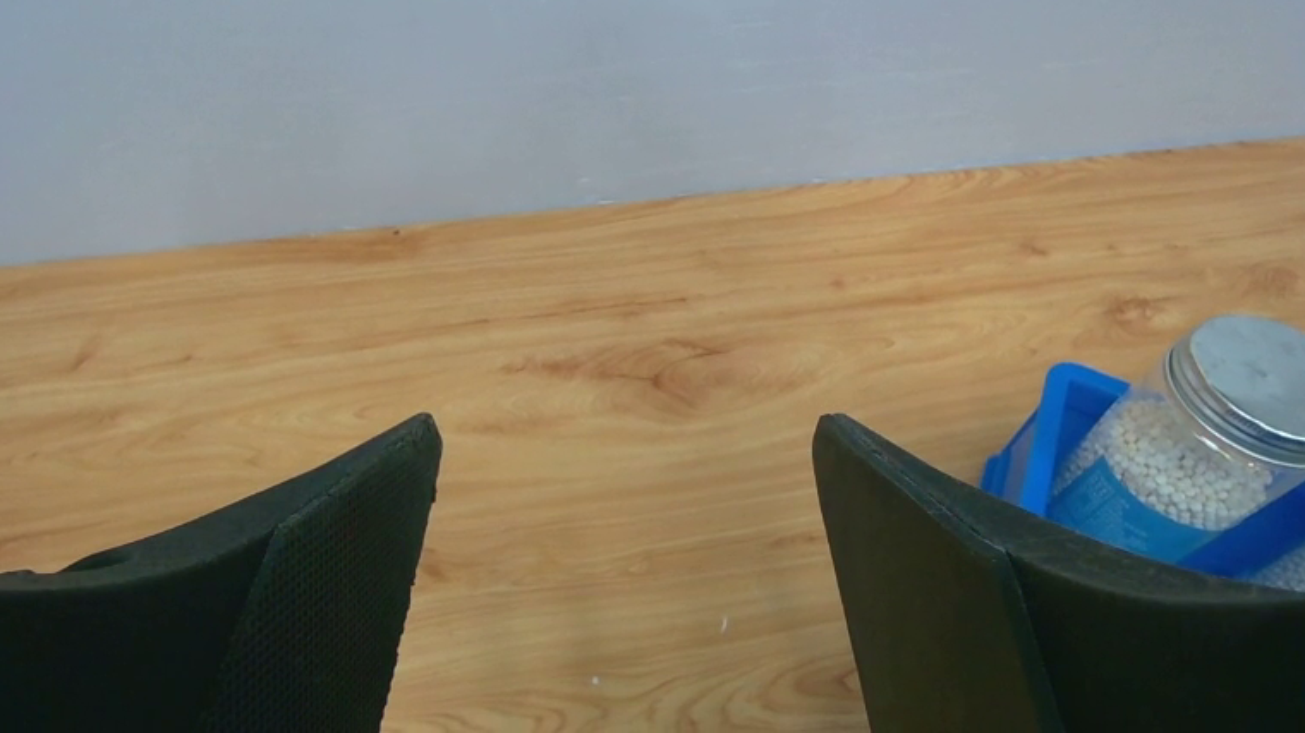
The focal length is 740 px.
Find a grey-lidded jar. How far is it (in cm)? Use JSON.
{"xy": [1218, 431], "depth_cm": 24.9}
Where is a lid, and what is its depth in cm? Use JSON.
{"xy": [1259, 376], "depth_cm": 25.0}
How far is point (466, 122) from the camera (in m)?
0.451
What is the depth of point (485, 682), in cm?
32.5
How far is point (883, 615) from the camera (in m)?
0.110
